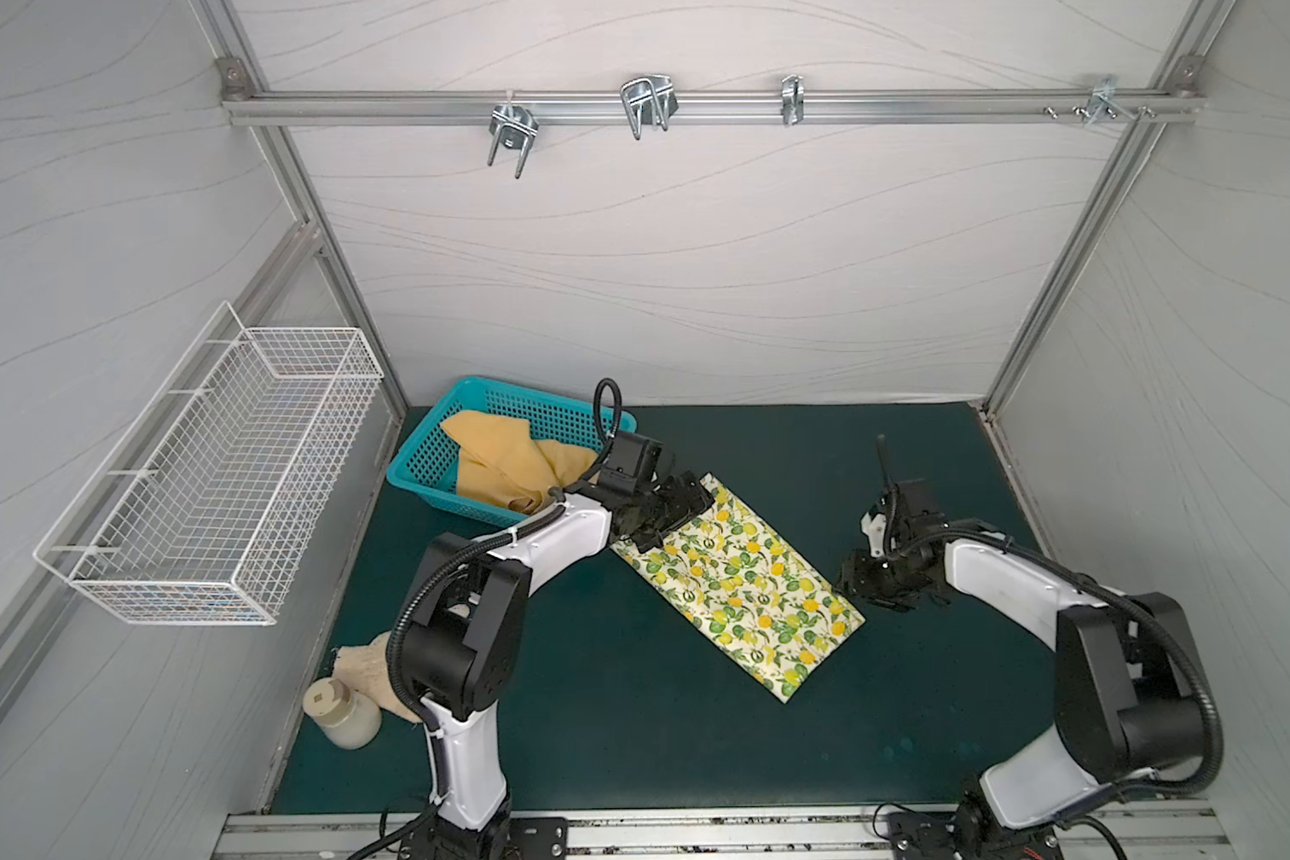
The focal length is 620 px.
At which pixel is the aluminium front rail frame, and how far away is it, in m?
(650, 852), 0.766 m
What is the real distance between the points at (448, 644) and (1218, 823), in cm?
95.8
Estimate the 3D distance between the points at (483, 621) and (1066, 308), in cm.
108.0
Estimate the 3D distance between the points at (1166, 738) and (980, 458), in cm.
78.8
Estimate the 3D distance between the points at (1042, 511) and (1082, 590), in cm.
70.1
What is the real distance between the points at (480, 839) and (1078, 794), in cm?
57.1
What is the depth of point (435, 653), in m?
0.506
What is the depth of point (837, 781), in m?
0.811
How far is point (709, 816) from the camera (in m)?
0.787
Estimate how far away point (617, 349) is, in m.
1.168
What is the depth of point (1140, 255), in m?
0.907
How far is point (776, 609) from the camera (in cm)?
95.4
